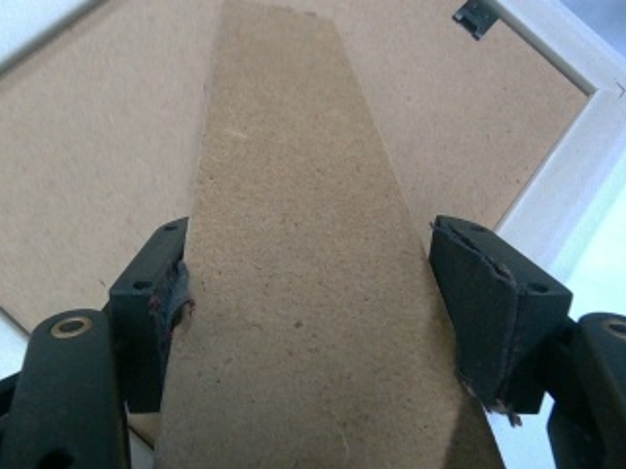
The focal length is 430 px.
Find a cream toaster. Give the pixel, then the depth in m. I can't tell, because I don't see any cream toaster.
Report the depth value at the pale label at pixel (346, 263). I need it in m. This photo doesn't show any pale label.
